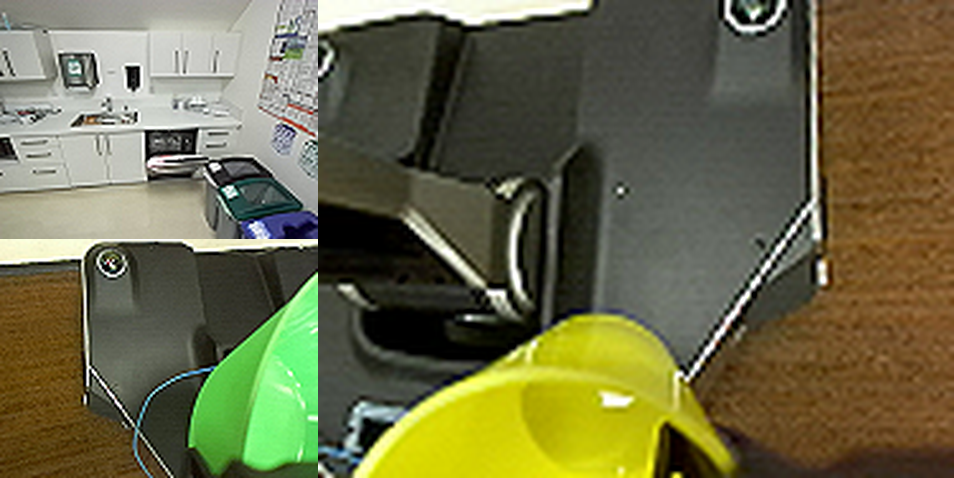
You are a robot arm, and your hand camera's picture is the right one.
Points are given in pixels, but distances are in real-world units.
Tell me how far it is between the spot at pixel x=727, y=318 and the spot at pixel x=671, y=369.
Around 25.0 centimeters.
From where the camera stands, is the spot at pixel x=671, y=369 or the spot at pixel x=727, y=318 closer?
The spot at pixel x=671, y=369.
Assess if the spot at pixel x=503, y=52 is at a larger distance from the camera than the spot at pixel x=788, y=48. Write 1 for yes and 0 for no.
1
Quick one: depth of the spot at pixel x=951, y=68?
Around 64.1 centimeters.
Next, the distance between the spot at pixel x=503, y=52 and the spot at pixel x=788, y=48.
Around 33.6 centimeters.
